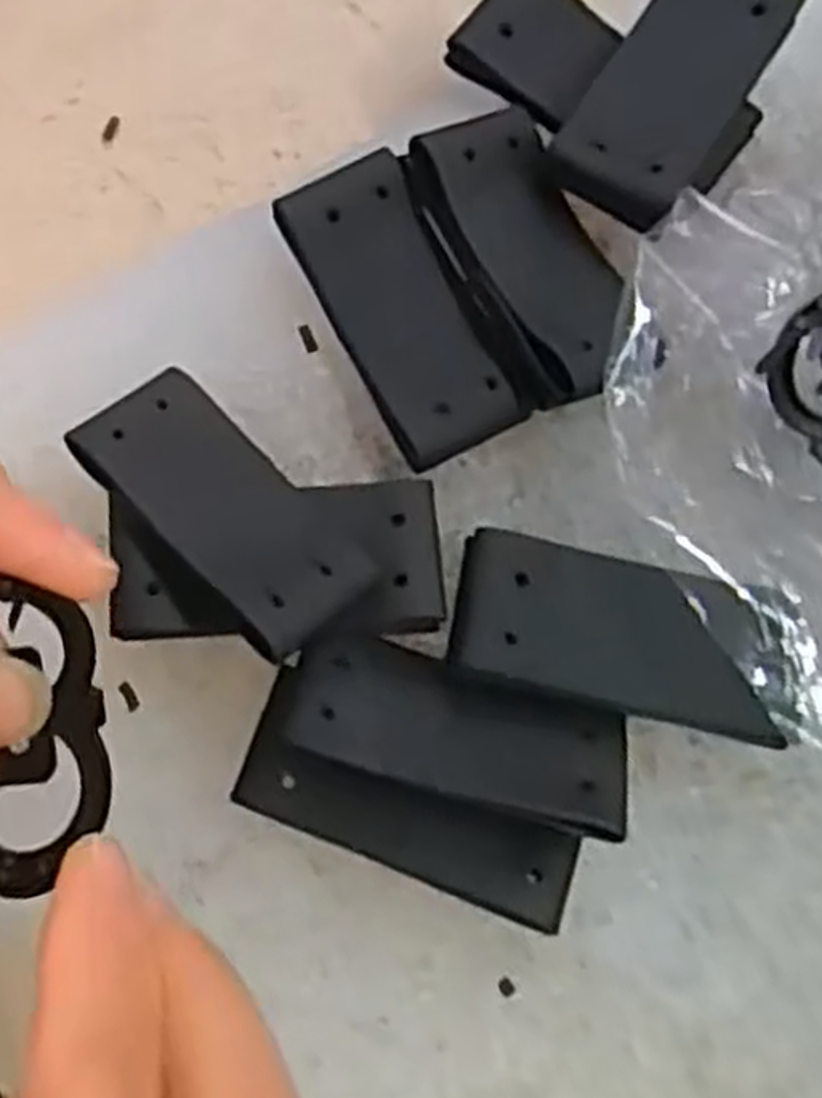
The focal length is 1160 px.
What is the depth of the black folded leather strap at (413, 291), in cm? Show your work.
Endpoints: (327, 174), (472, 449)
Actual size ≈ 6.2 cm
Apparent size = sqrt((472 - 327)^2 + (449 - 174)^2) = 311 px
Distance from the camera = focal length * actual size / apparent size = 1160 * 6.2 / 311 = 23.1 cm
